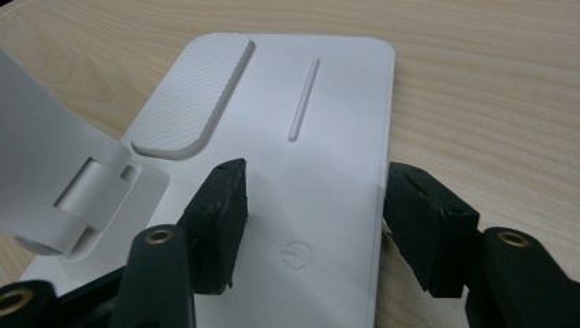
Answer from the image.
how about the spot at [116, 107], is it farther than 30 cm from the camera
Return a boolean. False
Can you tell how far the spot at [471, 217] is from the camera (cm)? 6.3 cm.
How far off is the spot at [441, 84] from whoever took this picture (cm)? 15.1 cm.
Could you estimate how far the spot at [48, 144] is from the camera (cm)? 8.5 cm.
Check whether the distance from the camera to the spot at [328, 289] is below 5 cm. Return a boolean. False
